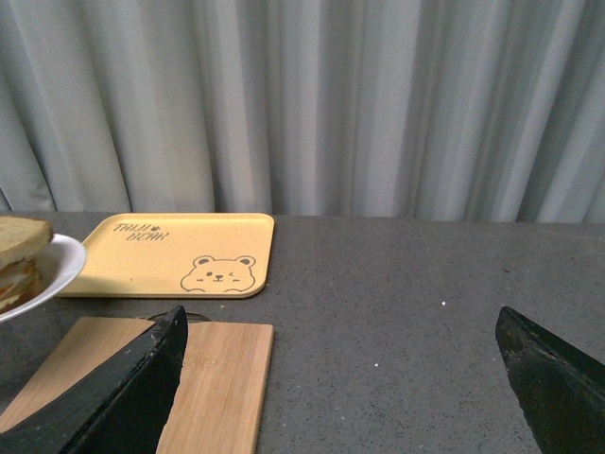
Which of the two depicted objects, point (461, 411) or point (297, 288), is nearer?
point (461, 411)

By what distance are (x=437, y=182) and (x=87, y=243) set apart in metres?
0.627

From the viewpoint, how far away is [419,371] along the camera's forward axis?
0.405 metres

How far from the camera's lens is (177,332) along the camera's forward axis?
0.092m

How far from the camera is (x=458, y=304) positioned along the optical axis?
499 millimetres

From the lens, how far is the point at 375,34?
0.586 metres

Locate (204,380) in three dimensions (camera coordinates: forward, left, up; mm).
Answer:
(367, 96, -146)

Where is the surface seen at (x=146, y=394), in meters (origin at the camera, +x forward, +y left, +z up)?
(0.078, 0.033, -0.034)

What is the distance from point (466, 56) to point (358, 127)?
20.0 cm

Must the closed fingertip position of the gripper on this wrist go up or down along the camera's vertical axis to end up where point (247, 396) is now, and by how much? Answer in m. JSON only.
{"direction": "down", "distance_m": 0.132}

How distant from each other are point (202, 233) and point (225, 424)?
1.268 feet

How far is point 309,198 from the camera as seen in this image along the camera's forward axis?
0.723 meters

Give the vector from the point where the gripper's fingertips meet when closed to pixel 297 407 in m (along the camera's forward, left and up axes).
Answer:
(0.269, 0.014, -0.150)

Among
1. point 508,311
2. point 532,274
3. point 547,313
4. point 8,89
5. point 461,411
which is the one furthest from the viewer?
point 8,89

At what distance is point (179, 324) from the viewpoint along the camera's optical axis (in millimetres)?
94

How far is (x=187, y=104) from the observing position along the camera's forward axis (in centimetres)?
62.2

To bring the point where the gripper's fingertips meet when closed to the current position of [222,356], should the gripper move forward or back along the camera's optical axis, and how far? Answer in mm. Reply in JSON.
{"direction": "forward", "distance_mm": 294}

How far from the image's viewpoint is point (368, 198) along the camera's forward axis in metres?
0.725

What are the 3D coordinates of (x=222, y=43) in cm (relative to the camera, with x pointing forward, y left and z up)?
(57.8, 12.4, 29.0)

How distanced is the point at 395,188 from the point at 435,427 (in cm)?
44.3

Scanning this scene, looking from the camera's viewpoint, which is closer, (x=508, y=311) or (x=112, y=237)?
(x=508, y=311)

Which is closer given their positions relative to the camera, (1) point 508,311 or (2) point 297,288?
(1) point 508,311

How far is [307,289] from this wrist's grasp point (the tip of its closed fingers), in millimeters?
430

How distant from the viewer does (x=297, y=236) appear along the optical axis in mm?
660

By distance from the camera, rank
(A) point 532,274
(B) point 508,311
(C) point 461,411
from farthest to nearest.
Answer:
(A) point 532,274 → (C) point 461,411 → (B) point 508,311

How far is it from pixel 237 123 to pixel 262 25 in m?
0.157

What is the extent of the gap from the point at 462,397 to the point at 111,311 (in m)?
0.435
